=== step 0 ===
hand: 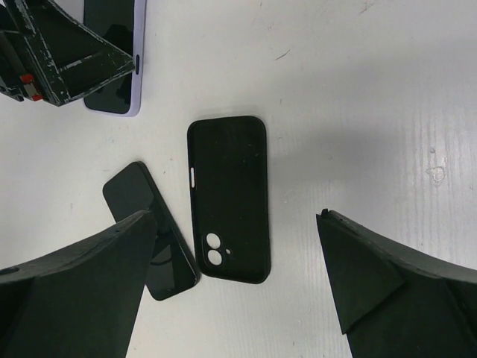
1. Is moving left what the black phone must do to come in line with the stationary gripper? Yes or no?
No.
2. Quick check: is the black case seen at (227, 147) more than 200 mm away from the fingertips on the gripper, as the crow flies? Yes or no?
No.
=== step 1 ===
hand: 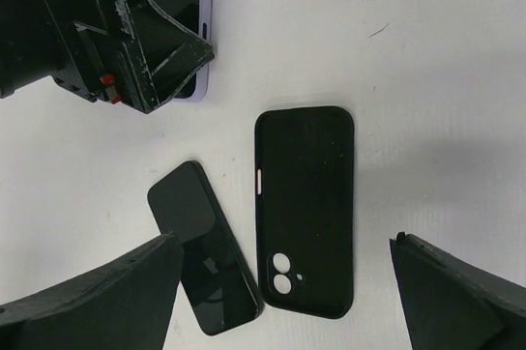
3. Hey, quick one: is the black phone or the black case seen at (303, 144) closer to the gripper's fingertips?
The black case.
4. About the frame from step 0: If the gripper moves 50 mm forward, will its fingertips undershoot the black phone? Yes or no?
Yes.
